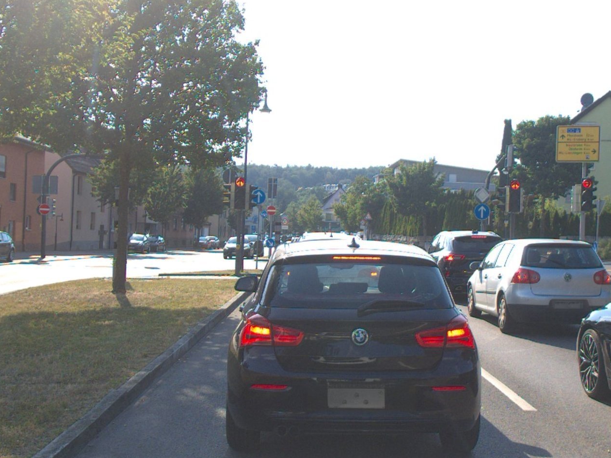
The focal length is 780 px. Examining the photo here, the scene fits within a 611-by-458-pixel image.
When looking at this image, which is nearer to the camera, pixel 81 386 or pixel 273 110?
pixel 81 386

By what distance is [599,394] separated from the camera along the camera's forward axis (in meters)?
7.38

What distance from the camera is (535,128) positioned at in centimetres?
5433

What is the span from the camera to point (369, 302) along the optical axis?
4881 millimetres

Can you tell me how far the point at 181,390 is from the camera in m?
7.51

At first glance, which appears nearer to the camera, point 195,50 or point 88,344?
point 88,344

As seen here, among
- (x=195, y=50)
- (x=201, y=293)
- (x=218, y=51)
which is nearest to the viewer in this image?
(x=218, y=51)

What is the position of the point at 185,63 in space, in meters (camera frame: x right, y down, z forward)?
(-2.45, -3.23, 16.09)

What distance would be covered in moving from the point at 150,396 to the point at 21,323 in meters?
5.59

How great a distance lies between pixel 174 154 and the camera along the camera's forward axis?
1596cm

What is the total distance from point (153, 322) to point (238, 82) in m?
6.36

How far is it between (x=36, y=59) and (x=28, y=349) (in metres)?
4.13

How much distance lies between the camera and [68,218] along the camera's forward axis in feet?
201

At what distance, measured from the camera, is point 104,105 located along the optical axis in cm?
1574

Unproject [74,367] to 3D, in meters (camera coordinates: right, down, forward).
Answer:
(-2.34, 1.34, 8.00)

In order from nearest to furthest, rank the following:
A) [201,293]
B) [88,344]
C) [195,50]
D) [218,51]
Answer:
[88,344] < [218,51] < [195,50] < [201,293]

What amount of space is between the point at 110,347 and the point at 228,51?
7.72m

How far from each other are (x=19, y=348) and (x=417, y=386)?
20.0ft

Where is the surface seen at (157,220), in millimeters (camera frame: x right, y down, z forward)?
(-14489, -786, 77200)

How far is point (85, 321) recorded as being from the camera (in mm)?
12475

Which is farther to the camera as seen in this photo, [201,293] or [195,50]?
[201,293]

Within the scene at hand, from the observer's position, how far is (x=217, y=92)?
16955 millimetres

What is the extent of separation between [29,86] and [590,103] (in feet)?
226
